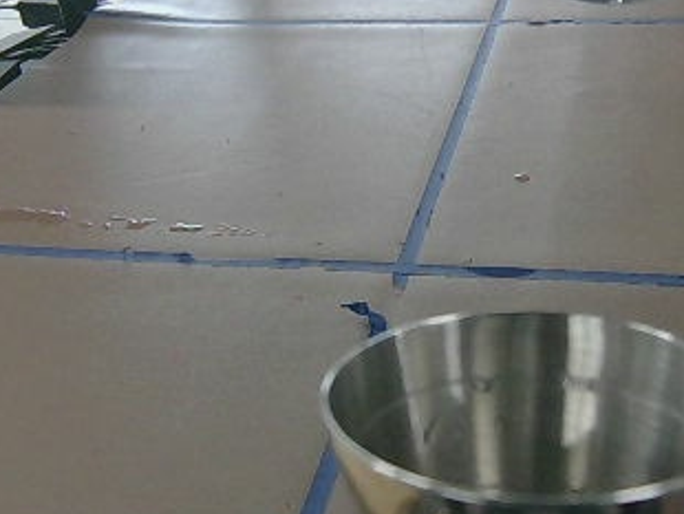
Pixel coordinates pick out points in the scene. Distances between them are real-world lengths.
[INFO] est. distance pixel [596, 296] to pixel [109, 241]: 304 millimetres
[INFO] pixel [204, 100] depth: 830 millimetres
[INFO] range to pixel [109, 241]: 657 millimetres
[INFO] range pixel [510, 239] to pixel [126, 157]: 304 millimetres
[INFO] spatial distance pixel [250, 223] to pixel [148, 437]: 191 millimetres
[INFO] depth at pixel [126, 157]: 758 millimetres
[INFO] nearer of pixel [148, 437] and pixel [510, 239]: pixel [148, 437]
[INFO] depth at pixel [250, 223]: 655 millimetres
